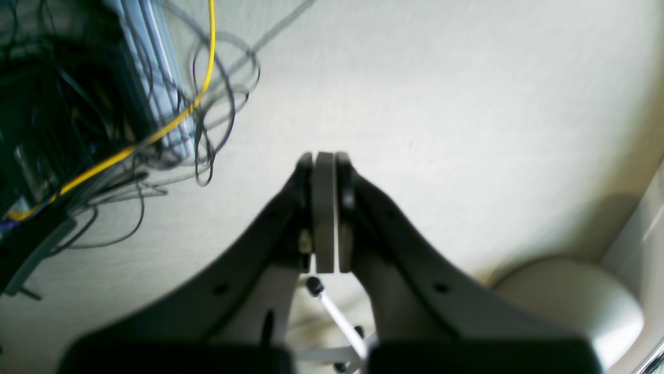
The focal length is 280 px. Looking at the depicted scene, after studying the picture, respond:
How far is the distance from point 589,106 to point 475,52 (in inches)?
13.36

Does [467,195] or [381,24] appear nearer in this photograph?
[381,24]

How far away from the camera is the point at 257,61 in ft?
1.543

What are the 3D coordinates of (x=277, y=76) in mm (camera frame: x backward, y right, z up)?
(-489, -93, 190)

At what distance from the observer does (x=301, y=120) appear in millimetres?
537

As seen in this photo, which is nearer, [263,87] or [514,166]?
[263,87]

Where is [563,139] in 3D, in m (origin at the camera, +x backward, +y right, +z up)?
(-0.676, 0.555, 0.113)

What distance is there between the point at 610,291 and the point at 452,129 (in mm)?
732

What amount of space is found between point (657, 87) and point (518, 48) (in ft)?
1.351

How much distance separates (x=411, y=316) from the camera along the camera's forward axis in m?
0.061

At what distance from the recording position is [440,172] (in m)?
0.665

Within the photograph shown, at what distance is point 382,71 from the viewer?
20.42 inches

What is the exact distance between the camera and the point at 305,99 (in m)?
0.518

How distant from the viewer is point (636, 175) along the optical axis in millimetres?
791

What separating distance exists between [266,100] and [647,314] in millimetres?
1237

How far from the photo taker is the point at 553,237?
2.897 feet

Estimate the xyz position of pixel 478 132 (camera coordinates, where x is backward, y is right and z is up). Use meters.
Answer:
(-0.625, 0.323, 0.120)

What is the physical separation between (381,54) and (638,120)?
0.690 m

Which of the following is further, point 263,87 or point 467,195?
point 467,195

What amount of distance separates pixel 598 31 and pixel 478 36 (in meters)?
0.262

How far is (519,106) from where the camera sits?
0.607 metres
